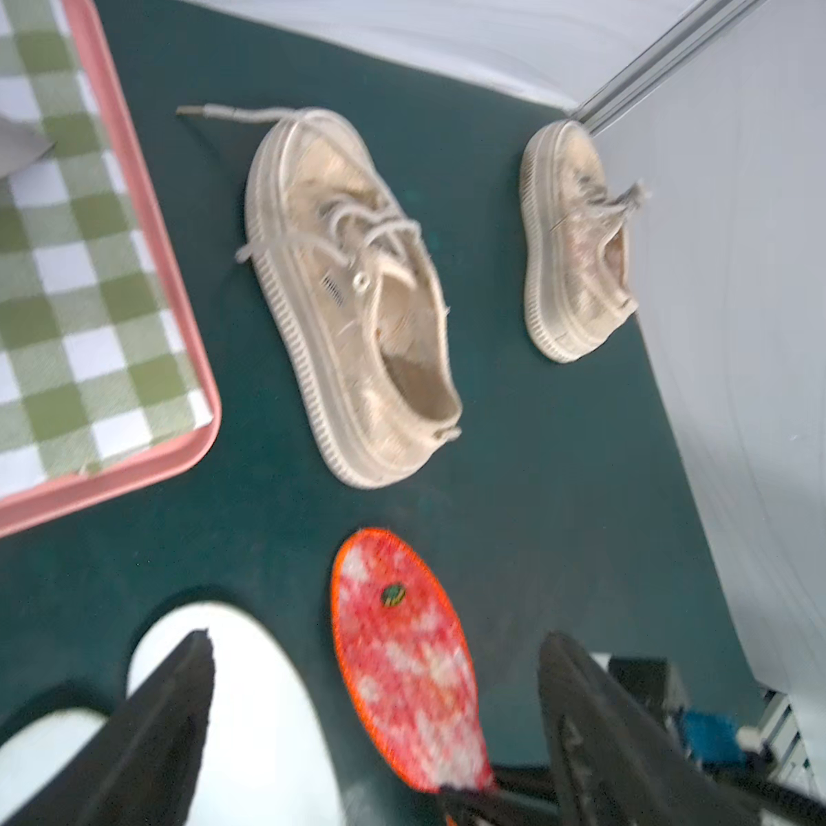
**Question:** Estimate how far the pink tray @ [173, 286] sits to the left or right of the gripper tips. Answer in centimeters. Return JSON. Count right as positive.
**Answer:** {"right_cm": -12.3}

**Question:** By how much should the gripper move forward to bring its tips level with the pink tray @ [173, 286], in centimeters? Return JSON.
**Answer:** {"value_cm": 21.1}

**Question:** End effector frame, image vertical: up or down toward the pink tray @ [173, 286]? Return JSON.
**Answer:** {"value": "up"}

